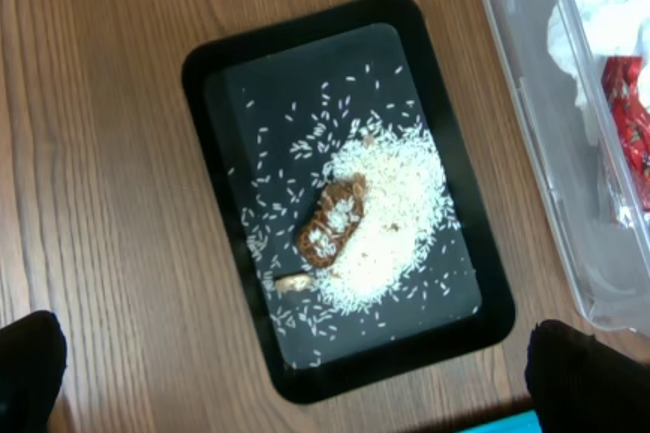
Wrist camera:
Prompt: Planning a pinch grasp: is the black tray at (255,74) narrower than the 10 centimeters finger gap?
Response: No

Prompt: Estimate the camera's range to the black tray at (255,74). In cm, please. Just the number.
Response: 39.5

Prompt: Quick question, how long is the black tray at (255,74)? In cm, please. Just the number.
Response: 28.6

